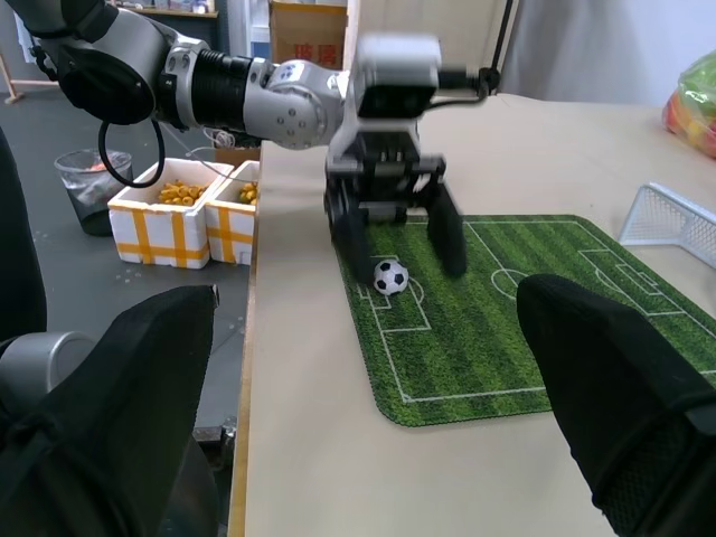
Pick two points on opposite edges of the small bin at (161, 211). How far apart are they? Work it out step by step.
Real span ≈ 30.9 cm
Opposite edges: (108, 205), (204, 216)
Span in the image = √((204 - 108)² + (216 - 205)²) = 97 px
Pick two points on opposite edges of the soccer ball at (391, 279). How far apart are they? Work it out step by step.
Real span ≈ 2.2 cm
Opposite edges: (391, 260), (391, 294)
Span in the image = 294 - 260 = 34 px
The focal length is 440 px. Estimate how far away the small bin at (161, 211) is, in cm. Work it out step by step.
Depth = focal length · real span / span in the image = 440 · 30.9 / 97 = 140.2 cm
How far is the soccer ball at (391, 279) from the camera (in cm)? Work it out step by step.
Depth = focal length · real span / span in the image = 440 · 2.2 / 34 = 28.5 cm
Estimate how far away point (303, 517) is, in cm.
16.5
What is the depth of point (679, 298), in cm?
30.5
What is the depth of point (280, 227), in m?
0.34
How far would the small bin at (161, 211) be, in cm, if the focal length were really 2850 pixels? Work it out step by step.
Depth = focal length · real span / span in the image = 2850 · 30.9 / 97 = 907.9 cm
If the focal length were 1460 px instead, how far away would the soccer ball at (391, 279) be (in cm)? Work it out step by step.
Depth = focal length · real span / span in the image = 1460 · 2.2 / 34 = 94.5 cm
